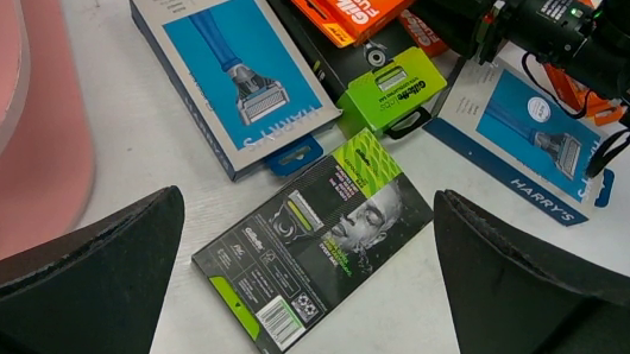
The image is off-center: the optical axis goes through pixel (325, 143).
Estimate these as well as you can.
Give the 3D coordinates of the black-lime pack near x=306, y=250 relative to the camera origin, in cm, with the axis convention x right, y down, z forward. -1.5, 8.2, 35.8
